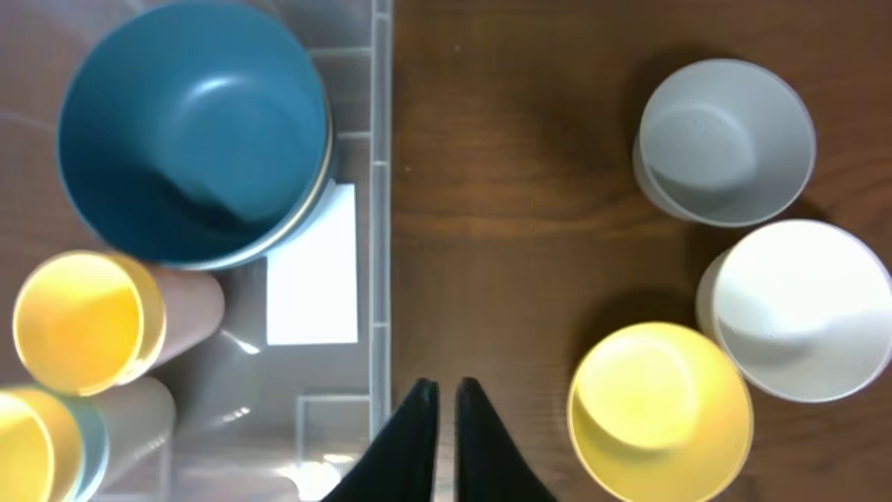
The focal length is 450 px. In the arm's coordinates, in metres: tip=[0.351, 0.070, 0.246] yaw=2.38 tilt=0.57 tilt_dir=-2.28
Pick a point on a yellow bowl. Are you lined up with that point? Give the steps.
Yellow bowl: pixel (658, 403)
Where the gripper would land: (454, 343)
Gap right in the image ≈ 0.152 m
Gap up in the image ≈ -0.043 m
Image right, in the arm's axes = (cos(yaw), sin(yaw)) = (cos(2.38), sin(2.38)) = (-0.724, 0.690)
Image up, in the arm's axes = (-sin(yaw), cos(yaw)) = (-0.690, -0.724)
Move = gap right × image right + gap up × image up = 0.152 × (-0.724, 0.690) + (-0.043) × (-0.690, -0.724) = (-0.080, 0.136) m
Target = tip + move = (0.351, 0.070) + (-0.080, 0.136) = (0.271, 0.206) m
Length of the move = √((-0.080)² + 0.136²) = 0.158 m
Lined up (within 0.02 m)? 0.158 ≥ 0.02, so no
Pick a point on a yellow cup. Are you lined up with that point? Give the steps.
Yellow cup: pixel (88, 318)
Where the gripper would land: (454, 343)
Gap right in the image ≈ -0.217 m
Gap up in the image ≈ 0.017 m
Image right, in the arm's axes = (cos(yaw), sin(yaw)) = (cos(2.38), sin(2.38)) = (-0.724, 0.690)
Image up, in the arm's axes = (-sin(yaw), cos(yaw)) = (-0.690, -0.724)
Move = gap right × image right + gap up × image up = -0.217 × (-0.724, 0.690) + 0.017 × (-0.690, -0.724) = (0.145, -0.162) m
Target = tip + move = (0.351, 0.070) + (0.145, -0.162) = (0.496, -0.092) m
Length of the move = √(0.145² + (-0.162)²) = 0.217 m
Lined up (within 0.02 m)? 0.217 ≥ 0.02, so no
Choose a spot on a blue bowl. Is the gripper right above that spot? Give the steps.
Blue bowl: pixel (197, 123)
Where the gripper would land: (454, 343)
Gap right in the image ≈ -0.193 m
Gap up in the image ≈ 0.162 m
Image right, in the arm's axes = (cos(yaw), sin(yaw)) = (cos(2.38), sin(2.38)) = (-0.724, 0.690)
Image up, in the arm's axes = (-sin(yaw), cos(yaw)) = (-0.690, -0.724)
Move = gap right × image right + gap up × image up = -0.193 × (-0.724, 0.690) + 0.162 × (-0.690, -0.724) = (0.028, -0.250) m
Target = tip + move = (0.351, 0.070) + (0.028, -0.250) = (0.379, -0.180) m
Length of the move = √(0.028² + (-0.250)²) = 0.252 m
Lined up (within 0.02 m)? 0.252 ≥ 0.02, so no
